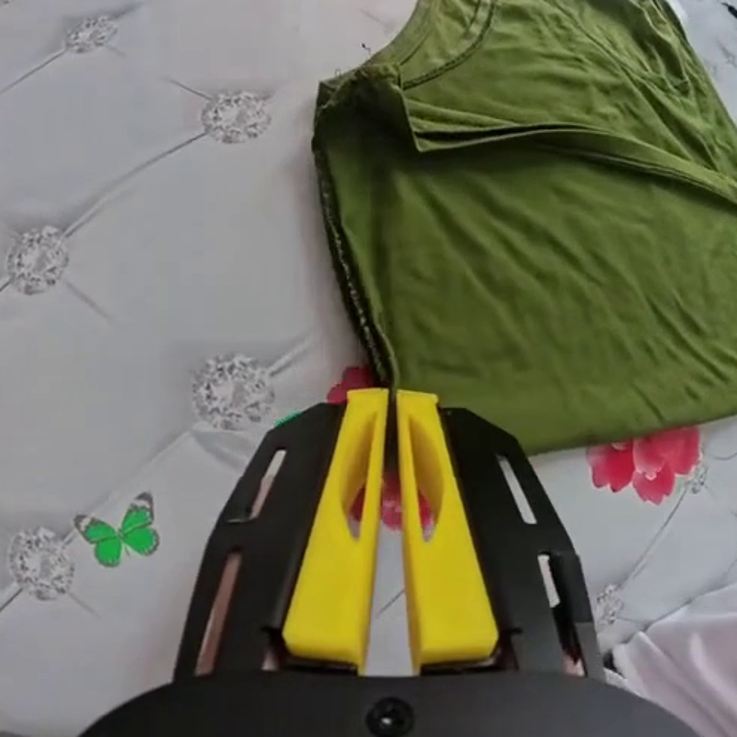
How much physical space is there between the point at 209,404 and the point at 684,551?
13.00 inches

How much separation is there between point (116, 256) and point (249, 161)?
79mm

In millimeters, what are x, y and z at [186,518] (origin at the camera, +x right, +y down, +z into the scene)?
(-83, 66, 172)

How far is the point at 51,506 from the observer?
0.157m

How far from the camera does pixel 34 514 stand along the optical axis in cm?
15.4

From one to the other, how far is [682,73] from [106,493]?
56.5 centimetres

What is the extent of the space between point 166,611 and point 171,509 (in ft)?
0.164

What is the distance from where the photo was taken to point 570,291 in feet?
0.731

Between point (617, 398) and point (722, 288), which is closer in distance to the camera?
point (617, 398)

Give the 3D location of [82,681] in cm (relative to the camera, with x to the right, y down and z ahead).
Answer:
(-14.9, 15.3, 14.6)

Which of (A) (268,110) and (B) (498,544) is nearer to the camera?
(B) (498,544)

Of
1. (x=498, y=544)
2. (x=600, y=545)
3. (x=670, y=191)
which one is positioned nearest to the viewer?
(x=498, y=544)

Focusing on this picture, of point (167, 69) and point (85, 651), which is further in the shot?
point (167, 69)

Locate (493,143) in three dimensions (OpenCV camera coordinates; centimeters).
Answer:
(7.1, -13.4, 22.1)

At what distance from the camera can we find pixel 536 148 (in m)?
0.230

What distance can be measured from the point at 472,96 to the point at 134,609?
33.5 cm

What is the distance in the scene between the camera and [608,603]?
0.218 metres

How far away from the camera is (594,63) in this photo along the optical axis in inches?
9.96

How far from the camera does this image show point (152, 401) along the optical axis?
0.175m

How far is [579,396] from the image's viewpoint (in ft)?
0.718

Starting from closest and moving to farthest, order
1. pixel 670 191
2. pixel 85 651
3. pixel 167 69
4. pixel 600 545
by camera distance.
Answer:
pixel 85 651, pixel 167 69, pixel 600 545, pixel 670 191

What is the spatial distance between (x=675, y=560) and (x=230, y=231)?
355 mm

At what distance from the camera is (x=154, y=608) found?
16.2 cm
